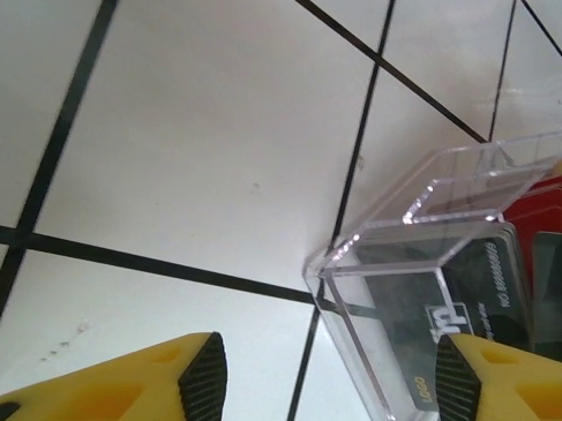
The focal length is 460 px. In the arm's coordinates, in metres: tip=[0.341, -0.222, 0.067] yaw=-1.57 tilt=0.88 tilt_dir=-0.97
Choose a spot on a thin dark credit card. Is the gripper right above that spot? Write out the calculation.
Thin dark credit card: pixel (481, 277)
Where the gripper would land: (191, 301)
Gap right in the picture ≈ 0.079 m
Gap up in the picture ≈ 0.003 m
Picture right, in the arm's axes = (cos(yaw), sin(yaw)) = (cos(-1.57), sin(-1.57)) = (0.001, -1.000)
Picture up, in the arm's axes = (-sin(yaw), cos(yaw)) = (1.000, 0.001)
Move = gap right × picture right + gap up × picture up = 0.079 × (0.001, -1.000) + 0.003 × (1.000, 0.001) = (0.003, -0.079) m
New position = tip + move = (0.341, -0.222) + (0.003, -0.079) = (0.344, -0.301) m
Distance to move = √(0.003² + (-0.079)²) = 0.079 m
Lined up (within 0.02 m)? 0.079 ≥ 0.02, so no
